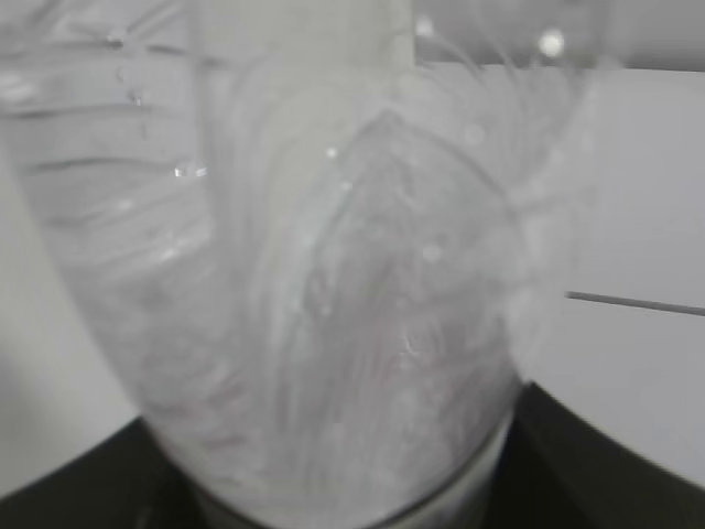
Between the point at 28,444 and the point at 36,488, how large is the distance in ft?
0.881

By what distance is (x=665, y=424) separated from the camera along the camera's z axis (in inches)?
10.10

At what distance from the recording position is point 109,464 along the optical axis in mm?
70

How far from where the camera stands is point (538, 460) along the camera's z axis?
0.069 metres

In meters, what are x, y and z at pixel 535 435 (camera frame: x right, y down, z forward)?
(0.025, 0.027, 0.075)

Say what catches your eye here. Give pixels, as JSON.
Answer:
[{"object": "bottle", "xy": [332, 276]}]

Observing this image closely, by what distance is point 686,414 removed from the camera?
0.255m

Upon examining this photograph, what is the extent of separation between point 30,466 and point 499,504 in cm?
29.3

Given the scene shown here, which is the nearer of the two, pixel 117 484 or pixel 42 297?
pixel 117 484

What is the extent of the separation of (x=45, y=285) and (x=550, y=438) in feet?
0.938

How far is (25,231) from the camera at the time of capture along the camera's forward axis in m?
0.273

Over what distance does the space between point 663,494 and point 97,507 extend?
0.063m

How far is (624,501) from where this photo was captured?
5.9 cm

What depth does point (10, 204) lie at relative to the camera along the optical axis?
0.263 metres

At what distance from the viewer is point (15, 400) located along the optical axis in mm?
274

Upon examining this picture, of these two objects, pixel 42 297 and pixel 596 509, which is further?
pixel 42 297

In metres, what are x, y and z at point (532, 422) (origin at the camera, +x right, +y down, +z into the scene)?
(0.026, 0.026, 0.079)
